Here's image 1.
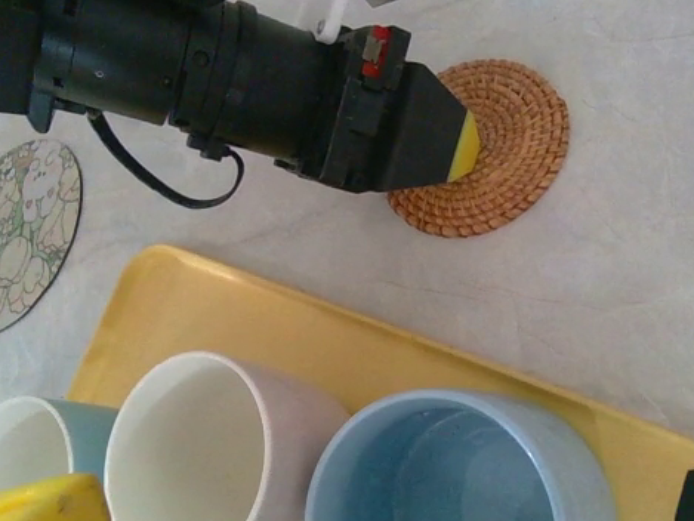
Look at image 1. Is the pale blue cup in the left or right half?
right

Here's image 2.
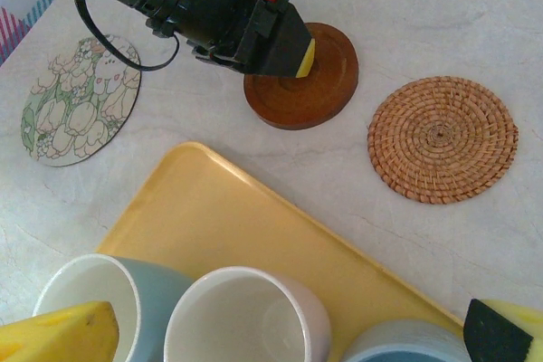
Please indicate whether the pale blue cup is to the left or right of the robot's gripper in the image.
right

